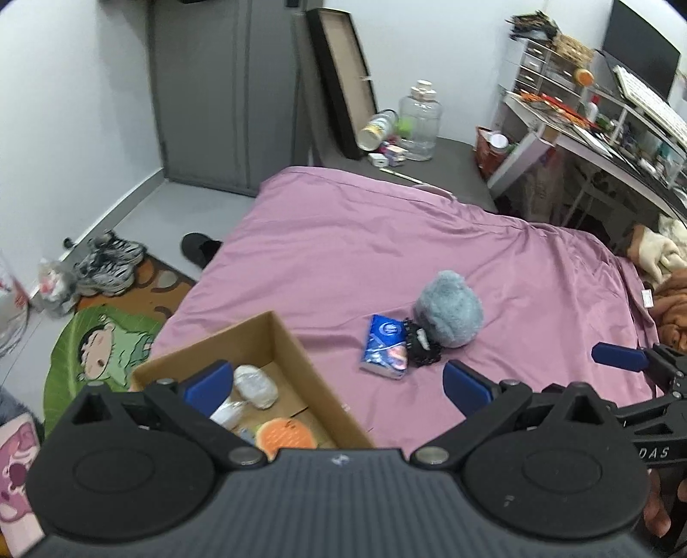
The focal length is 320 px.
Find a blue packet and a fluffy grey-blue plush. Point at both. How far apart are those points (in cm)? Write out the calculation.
Blue packet: pixel (385, 357), depth ≈ 36.5 cm
Fluffy grey-blue plush: pixel (447, 307), depth ≈ 35.9 cm
Gap across the image ≈ 9.3 cm
Depth gap = 36.5 - 35.9 = 0.6 cm
Straight-line distance = √(gap across the image² + depth gap²) = √(9.3² + 0.6²) = 9.3 cm
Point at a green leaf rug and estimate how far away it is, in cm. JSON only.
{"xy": [103, 341], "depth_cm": 81.0}
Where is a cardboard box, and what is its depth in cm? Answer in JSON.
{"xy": [261, 341], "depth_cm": 32.7}
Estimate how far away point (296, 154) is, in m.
1.209
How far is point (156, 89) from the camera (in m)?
1.085
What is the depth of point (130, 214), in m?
1.236
